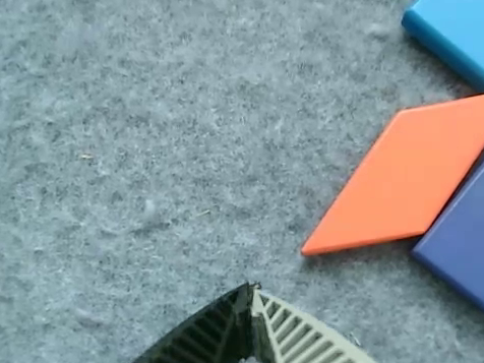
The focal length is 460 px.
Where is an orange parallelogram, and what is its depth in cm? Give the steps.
Location: (416, 171)
Edges: (373, 145), (448, 199)
Apparent size = √((448 − 373)² + (199 − 145)²) = 92 px
Actual size ≈ 2.5 cm
Distance = focal length × actual size ÷ apparent size = 460 × 2.5 ÷ 92 = 12.5 cm
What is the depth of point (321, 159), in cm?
13.8
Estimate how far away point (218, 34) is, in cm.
14.6
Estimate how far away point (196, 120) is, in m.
0.143
